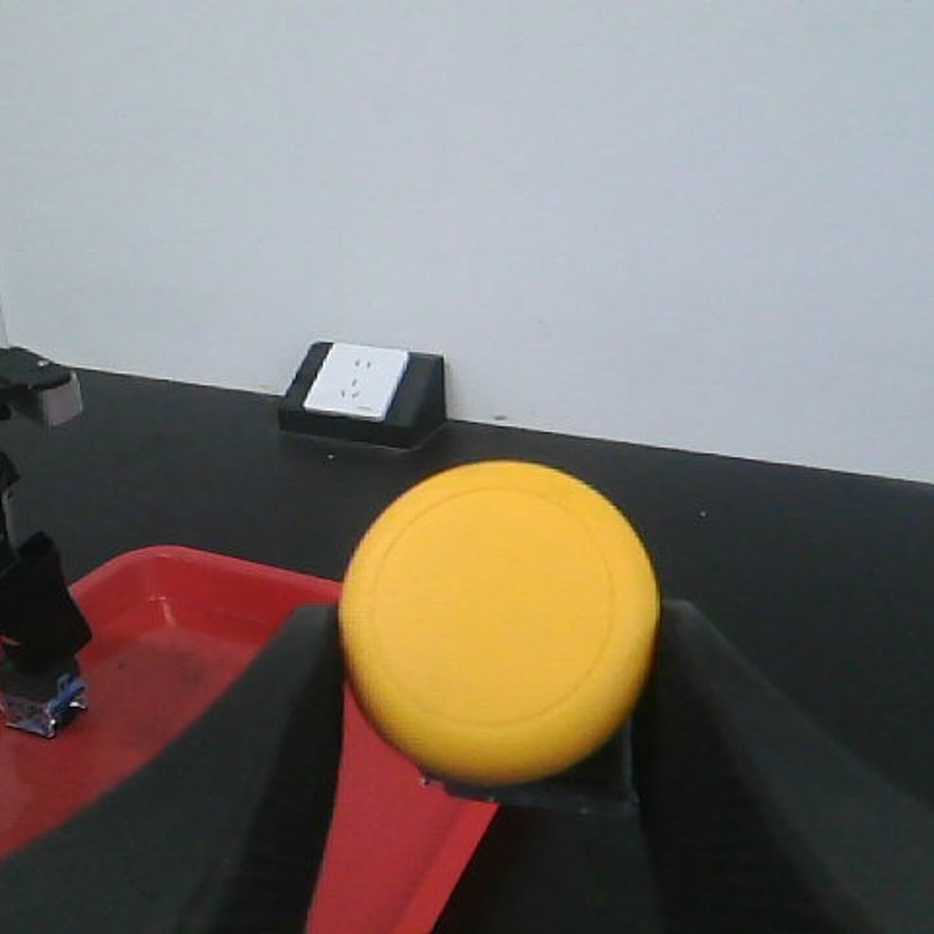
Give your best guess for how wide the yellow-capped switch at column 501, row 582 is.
3.7cm
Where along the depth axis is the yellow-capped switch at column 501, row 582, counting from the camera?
11.0cm
